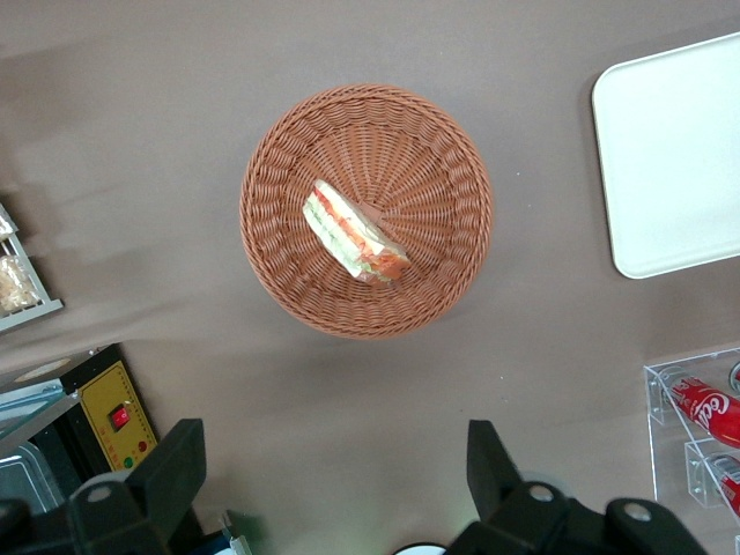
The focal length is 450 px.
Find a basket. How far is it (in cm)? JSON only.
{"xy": [378, 141], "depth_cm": 54.4}
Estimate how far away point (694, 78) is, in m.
0.533
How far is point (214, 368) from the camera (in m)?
0.622
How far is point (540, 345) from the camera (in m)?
0.611
